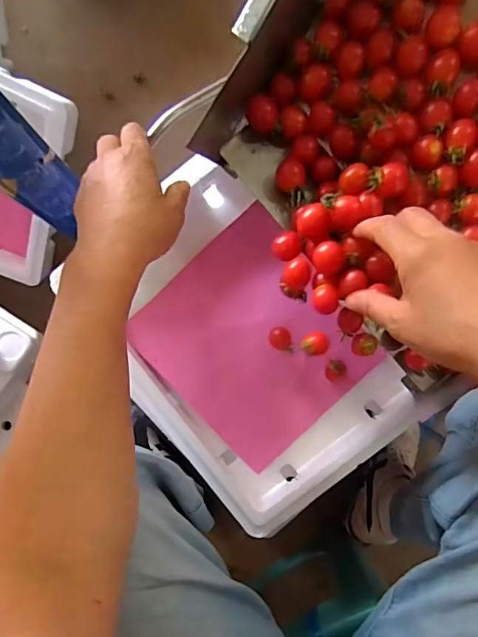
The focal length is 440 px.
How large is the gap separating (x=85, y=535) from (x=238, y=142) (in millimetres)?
344

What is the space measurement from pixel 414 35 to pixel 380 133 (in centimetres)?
7.4

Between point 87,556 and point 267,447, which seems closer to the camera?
point 87,556

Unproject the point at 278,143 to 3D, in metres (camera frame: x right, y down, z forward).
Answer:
(0.036, -0.144, 0.427)

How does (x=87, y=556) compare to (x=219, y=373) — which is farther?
(x=219, y=373)

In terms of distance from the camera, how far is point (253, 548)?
0.698 metres

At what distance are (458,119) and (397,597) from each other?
0.446 meters

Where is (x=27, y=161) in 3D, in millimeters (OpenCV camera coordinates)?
(-176, -123, 407)

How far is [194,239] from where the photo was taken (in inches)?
20.12

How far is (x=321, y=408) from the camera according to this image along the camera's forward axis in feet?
1.582

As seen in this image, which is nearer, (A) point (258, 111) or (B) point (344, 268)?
(B) point (344, 268)

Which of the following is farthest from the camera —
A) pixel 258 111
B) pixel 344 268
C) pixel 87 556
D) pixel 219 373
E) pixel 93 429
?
pixel 219 373

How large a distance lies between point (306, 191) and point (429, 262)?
16.8 cm

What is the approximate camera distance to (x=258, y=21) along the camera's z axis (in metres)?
0.361

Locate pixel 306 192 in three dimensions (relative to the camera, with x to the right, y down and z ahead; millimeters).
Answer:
(60, -103, 421)

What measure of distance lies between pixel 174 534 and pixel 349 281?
0.257 m

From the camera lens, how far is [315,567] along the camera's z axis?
662 mm

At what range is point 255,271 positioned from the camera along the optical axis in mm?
481

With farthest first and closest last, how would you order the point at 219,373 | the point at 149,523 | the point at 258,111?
the point at 219,373, the point at 258,111, the point at 149,523

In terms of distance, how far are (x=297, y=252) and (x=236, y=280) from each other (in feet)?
0.325

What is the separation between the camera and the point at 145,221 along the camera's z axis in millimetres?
338

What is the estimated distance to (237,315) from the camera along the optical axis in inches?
19.09

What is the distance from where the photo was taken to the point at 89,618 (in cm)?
21.8
